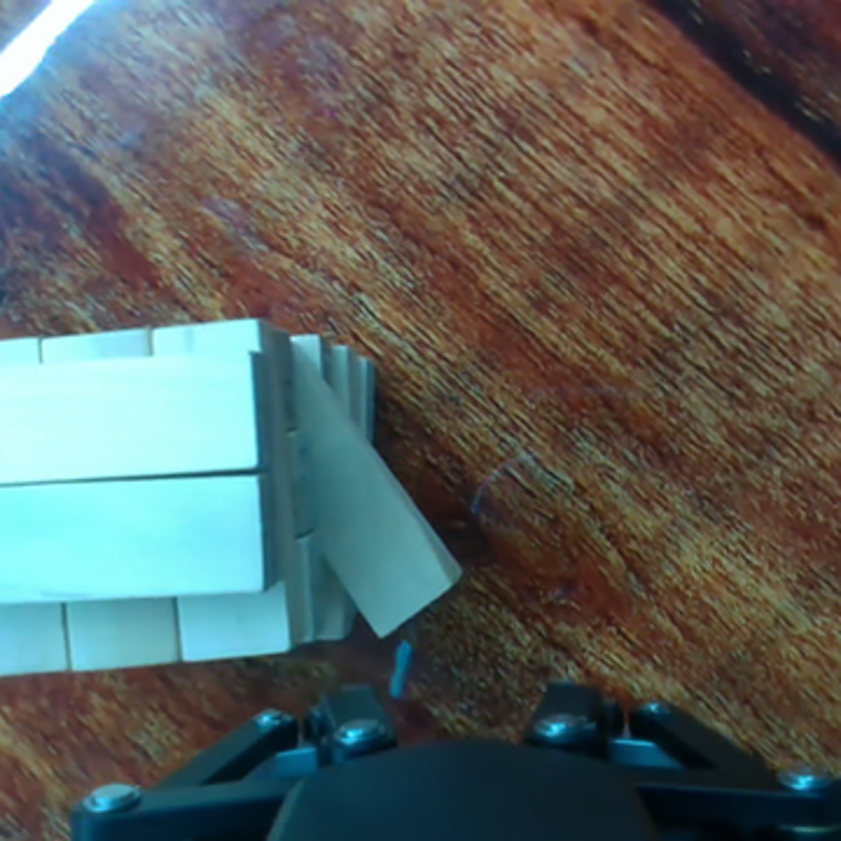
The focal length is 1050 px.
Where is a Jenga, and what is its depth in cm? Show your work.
Pixel: (99, 505)
Edge pixels: (164, 328), (192, 659)
Size in pixels = sqrt((192 - 164)^2 + (659 - 328)^2) = 332 px
True size: about 7.6 cm
Depth = focal length * true size / size in pixels = 1050 * 7.6 / 332 = 24.0 cm
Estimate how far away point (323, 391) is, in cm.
27.2
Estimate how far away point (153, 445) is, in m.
0.228
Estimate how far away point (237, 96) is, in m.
0.327
